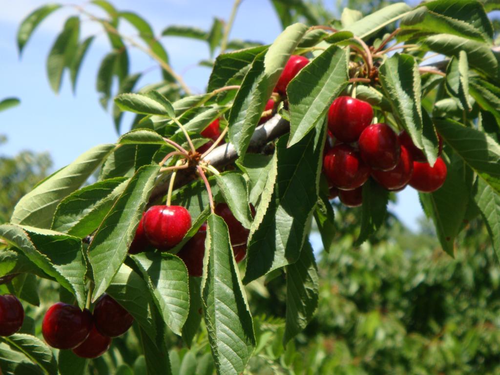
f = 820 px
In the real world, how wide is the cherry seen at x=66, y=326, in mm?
26
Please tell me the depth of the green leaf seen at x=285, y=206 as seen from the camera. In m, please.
0.407
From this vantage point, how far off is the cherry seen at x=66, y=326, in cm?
40.9
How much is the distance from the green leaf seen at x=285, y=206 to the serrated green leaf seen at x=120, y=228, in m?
0.084
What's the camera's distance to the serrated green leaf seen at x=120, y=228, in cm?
37.6
